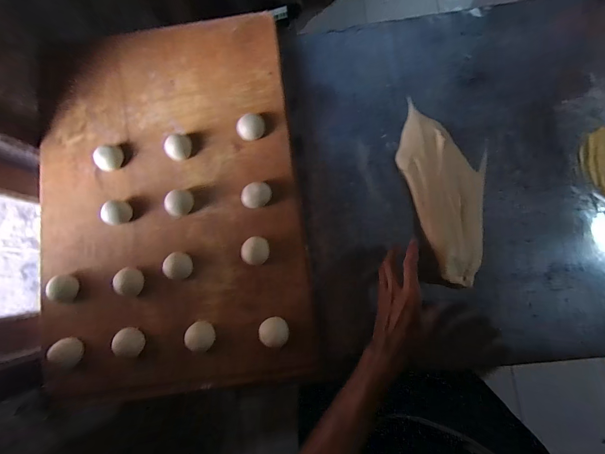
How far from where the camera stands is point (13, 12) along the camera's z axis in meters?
0.542

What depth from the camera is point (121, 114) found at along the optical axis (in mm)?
511

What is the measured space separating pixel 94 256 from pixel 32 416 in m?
0.263

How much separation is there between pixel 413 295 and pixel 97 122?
611 mm

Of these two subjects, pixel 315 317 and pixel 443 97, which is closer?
pixel 315 317

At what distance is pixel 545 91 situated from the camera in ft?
1.552

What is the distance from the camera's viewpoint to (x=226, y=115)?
0.490 metres

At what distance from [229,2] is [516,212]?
5.547ft

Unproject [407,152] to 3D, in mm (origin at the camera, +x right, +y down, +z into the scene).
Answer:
(182, -129, 482)

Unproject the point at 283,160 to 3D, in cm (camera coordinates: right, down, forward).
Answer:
(-3.1, -11.2, 47.2)

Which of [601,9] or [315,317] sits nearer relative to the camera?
[315,317]

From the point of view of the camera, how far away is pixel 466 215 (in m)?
0.458

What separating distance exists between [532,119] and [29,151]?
2.910 feet

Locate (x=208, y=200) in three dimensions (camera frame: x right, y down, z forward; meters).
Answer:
(-0.157, -0.043, 0.470)

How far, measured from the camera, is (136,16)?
2.784ft

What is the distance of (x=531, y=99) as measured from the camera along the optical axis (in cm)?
47.5

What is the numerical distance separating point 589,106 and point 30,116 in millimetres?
975

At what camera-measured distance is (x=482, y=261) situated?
46.0 cm

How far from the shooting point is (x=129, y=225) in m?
0.474

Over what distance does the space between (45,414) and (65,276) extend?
227 millimetres

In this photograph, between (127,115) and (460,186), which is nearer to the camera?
(460,186)
